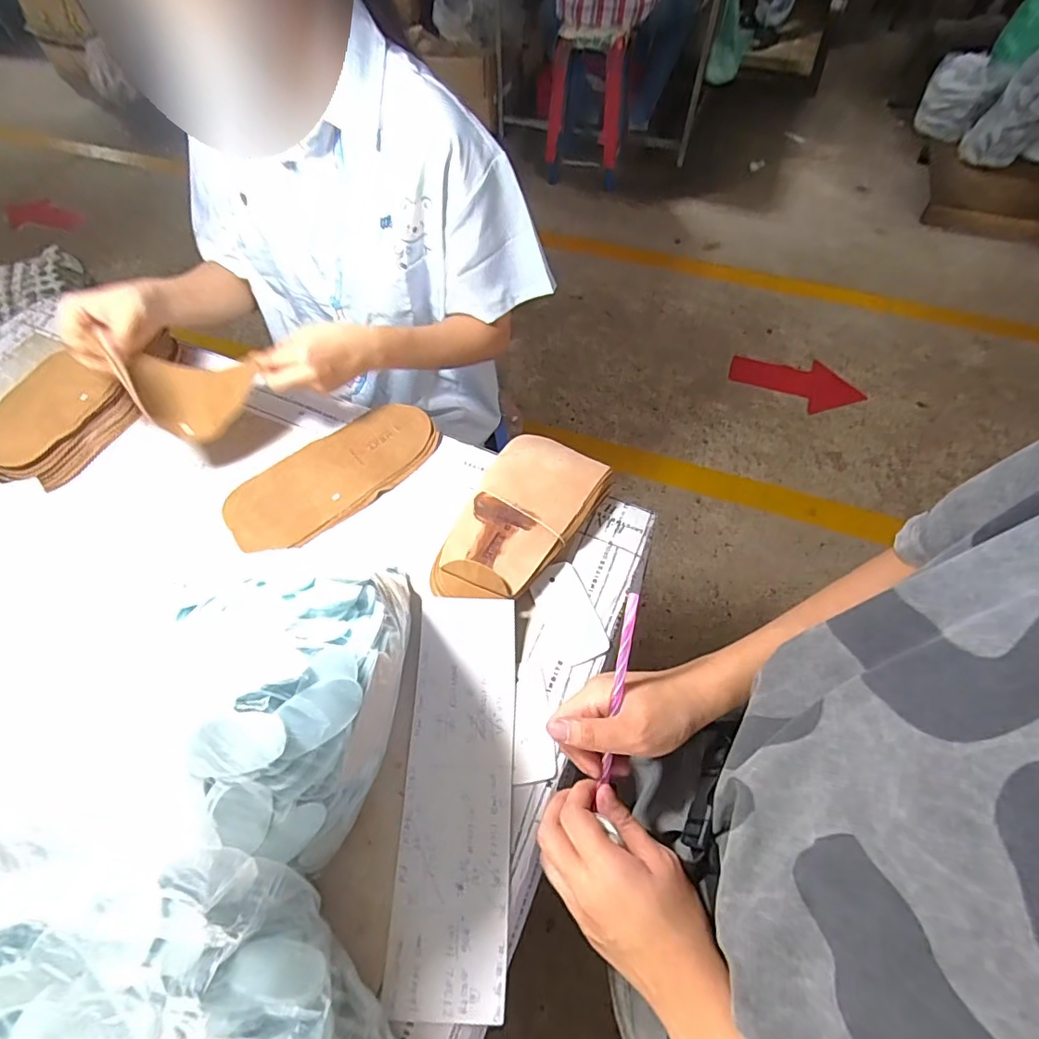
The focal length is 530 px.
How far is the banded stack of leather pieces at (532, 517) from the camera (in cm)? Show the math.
Edges: (557, 442), (447, 597)
Physical span ≈ 20.9 cm
Span in pixels = √((557 - 447)² + (597 - 442)²) = 190 px
Distance = focal length · physical span / span in pixels = 530 · 20.9 / 190 = 58.3 cm
